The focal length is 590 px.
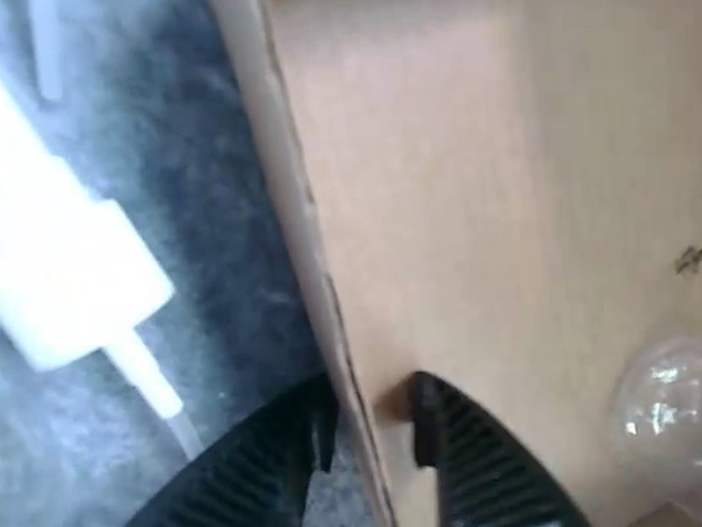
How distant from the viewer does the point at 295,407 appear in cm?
11.3

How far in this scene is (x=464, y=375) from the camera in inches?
6.15

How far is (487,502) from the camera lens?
88mm

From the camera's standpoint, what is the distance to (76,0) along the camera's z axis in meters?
0.110

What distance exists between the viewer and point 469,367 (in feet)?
0.512

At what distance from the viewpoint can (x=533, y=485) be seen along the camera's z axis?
91mm

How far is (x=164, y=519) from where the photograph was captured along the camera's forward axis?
0.087 metres

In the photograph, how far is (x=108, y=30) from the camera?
4.44 inches

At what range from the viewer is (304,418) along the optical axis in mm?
110
